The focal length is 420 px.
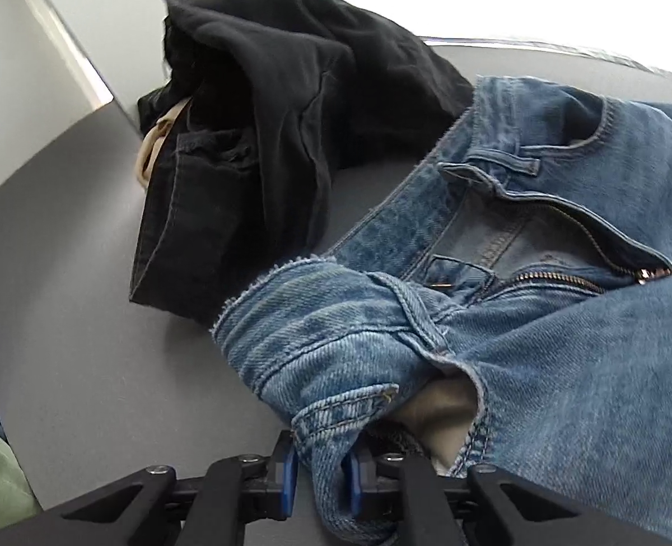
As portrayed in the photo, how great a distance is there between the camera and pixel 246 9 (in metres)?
0.211

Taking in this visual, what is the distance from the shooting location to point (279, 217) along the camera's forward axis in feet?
0.770

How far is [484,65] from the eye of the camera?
51.2 centimetres

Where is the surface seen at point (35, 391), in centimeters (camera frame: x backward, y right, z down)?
(-29.1, -27.4, 9.7)

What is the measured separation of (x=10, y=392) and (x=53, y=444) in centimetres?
10.4

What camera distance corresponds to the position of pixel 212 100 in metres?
0.273

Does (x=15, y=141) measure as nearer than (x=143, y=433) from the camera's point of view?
No

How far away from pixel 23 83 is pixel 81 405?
505mm

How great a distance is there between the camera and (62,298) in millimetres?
378

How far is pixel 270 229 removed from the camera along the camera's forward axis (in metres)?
0.238

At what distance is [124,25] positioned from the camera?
41.1cm

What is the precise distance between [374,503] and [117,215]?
488mm

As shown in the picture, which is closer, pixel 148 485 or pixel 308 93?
pixel 148 485

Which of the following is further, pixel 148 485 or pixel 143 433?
pixel 143 433

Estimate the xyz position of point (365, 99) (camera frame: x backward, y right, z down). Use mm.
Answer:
(-288, 23, -129)

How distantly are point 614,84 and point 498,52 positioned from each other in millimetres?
192

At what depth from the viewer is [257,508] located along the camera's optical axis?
0.277 feet
